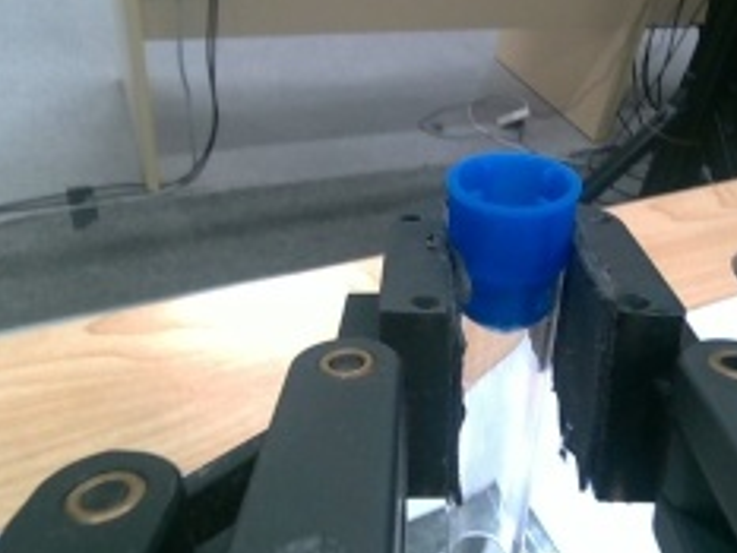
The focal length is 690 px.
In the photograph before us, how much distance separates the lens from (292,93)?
6.387 ft

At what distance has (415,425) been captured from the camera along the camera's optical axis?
83 mm

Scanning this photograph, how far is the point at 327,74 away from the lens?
80.43 inches

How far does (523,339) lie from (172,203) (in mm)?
1497

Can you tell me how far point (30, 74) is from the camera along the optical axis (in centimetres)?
190.5

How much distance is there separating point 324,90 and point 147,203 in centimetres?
69.1

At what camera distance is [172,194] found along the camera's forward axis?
154.4 centimetres

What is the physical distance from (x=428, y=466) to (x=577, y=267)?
3.3cm

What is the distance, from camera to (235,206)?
59.91 inches

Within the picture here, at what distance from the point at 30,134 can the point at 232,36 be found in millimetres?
632

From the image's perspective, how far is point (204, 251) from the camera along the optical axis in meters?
1.408

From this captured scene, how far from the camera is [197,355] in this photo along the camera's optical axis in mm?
290

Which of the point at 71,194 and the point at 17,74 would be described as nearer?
the point at 71,194

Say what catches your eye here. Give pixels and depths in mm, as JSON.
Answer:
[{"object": "blue cap", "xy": [510, 238], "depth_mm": 91}]

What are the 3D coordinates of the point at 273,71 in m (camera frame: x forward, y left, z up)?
(2.038, 0.276, 0.609)

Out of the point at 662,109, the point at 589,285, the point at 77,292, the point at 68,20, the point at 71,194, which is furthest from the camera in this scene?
the point at 68,20

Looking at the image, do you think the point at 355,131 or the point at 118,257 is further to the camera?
the point at 355,131

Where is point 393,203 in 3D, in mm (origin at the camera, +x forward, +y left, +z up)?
(1580, -62, 168)
